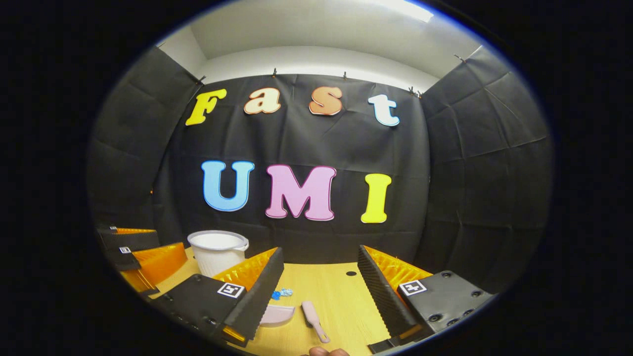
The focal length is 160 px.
<question>Which one is less deep in the scene, point <196, 221> or the bin near <217, 251>?</question>
<answer>the bin near <217, 251></answer>
<question>what depth is the point near <283, 293> at</question>
<answer>about 42.1 cm</answer>
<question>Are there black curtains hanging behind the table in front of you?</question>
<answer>Yes, black curtains hang behind the table.</answer>
<question>Give an estimate of the distance between point <188, 223> and point <317, 169>.</question>
<answer>about 83.8 cm</answer>
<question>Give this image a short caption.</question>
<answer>Gripper at a table beneath "Fast UMI" letters</answer>
<question>Depth reading at point <331, 285>?</question>
<answer>about 51.0 cm</answer>
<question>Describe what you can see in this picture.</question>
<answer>A fisheye view shows gripper jaws with orange inner surfaces over a light wooden table holding a white bucket and a few small items, with black curtains behind bearing colourful letters that spell "Fast UMI".</answer>
